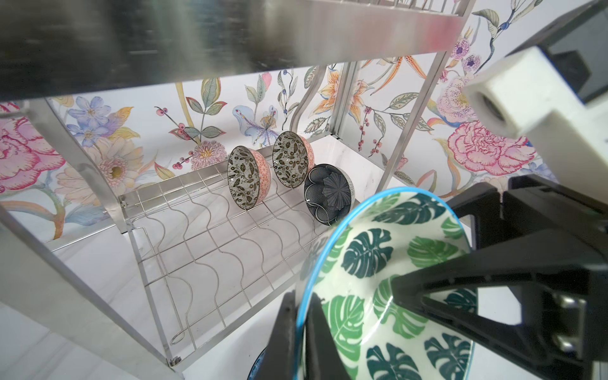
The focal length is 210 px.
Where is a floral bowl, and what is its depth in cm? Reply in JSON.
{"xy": [248, 165], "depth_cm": 46.5}
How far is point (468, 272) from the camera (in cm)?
10.5
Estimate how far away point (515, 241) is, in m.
0.102
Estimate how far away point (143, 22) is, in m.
0.071
